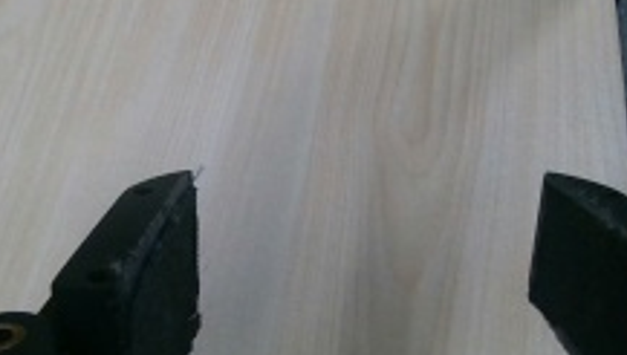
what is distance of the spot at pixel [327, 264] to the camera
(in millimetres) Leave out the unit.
195
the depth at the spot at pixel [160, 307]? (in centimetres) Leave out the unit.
8.3
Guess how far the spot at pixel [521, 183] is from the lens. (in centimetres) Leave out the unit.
20.5
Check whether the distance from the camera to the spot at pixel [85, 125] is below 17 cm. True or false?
false
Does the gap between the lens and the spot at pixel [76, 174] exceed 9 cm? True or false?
true
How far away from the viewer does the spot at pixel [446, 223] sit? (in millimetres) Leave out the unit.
200
